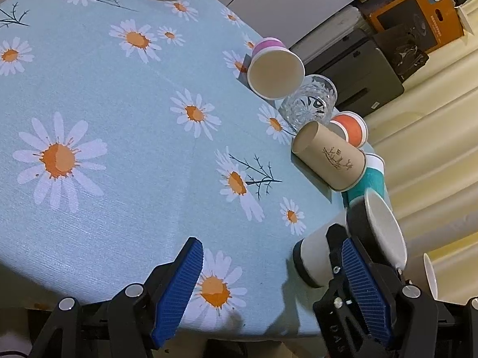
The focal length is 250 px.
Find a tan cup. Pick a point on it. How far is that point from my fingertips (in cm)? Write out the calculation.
Where the fingertips would meet: at (273, 243), depth ≈ 13.1 cm
Tan cup: at (335, 161), depth ≈ 31.3 cm
Forward = object depth - fingertip depth = 31.3 - 13.1 = 18.2 cm
Right of the fingertips ≈ 7.8 cm
Down from the fingertips ≈ -5.5 cm
Straight-line distance = √(forward² + right² + down²) = √(18.2² + 7.8² + (-5.5)²) = 20.6 cm
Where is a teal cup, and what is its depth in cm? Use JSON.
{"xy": [374, 174], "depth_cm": 37.5}
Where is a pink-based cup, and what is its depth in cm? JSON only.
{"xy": [276, 72], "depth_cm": 31.2}
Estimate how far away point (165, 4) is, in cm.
26.2
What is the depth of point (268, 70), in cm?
30.7
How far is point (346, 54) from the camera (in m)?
1.19
